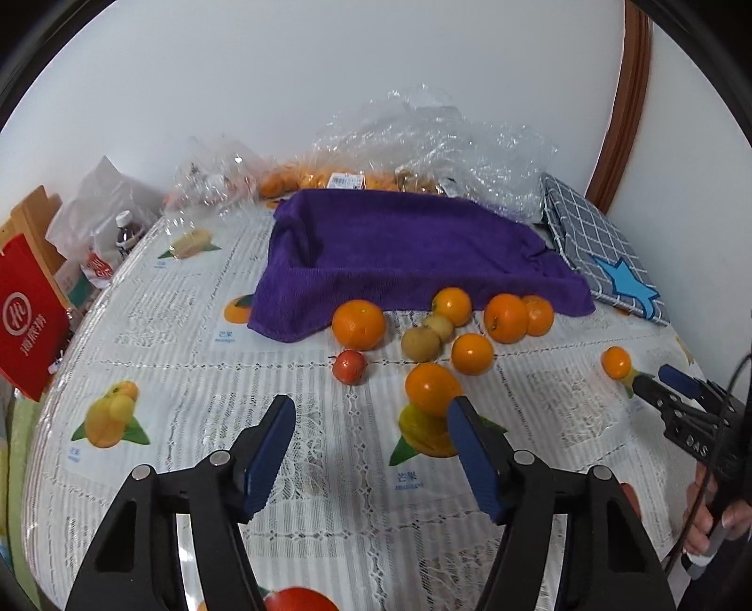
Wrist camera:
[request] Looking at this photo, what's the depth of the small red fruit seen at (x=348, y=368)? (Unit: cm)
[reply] Estimated at 19.0 cm.
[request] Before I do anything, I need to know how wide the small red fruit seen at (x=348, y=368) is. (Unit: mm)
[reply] I'd put it at 20 mm.
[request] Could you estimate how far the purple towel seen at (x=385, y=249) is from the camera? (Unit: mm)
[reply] 325 mm or so.
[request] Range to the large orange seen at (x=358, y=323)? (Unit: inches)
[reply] About 8.2 in from the camera.
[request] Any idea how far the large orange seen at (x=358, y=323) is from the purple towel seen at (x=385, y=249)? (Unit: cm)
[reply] They're about 14.8 cm apart.
